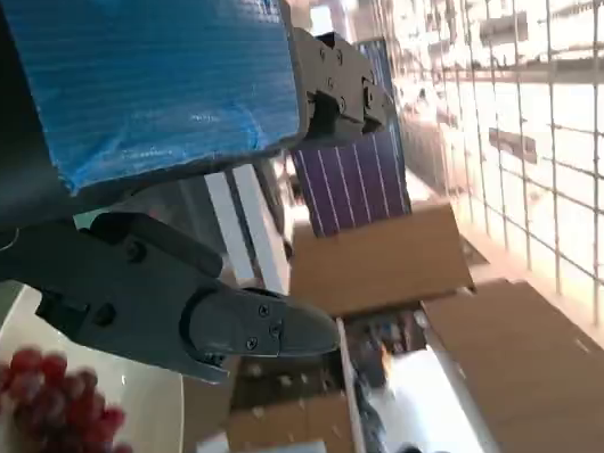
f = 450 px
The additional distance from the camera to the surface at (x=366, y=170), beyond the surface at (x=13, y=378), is 130 centimetres.
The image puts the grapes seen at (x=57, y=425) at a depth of 29 centimetres.
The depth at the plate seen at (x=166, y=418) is 42 centimetres.
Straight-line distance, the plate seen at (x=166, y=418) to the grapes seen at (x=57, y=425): 15 centimetres.
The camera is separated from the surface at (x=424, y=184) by 554 centimetres.
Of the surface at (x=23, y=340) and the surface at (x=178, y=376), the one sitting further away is the surface at (x=178, y=376).
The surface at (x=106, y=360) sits 41 centimetres from the camera.
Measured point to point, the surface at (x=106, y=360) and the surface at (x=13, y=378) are 13 centimetres apart.
